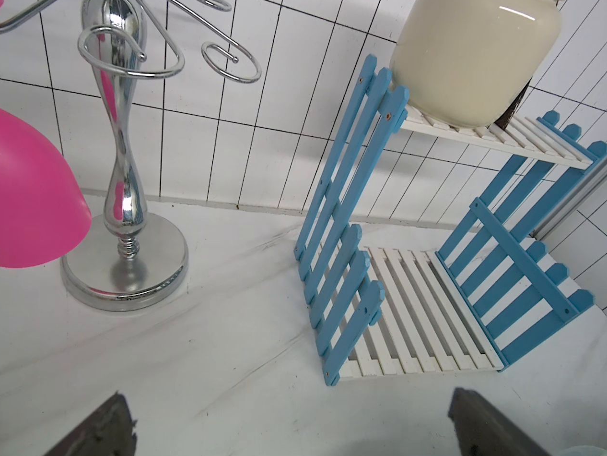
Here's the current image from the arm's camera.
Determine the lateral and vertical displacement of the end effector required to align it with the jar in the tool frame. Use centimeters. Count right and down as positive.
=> 15.8, -10.1
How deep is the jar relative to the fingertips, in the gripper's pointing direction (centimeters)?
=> 23.1
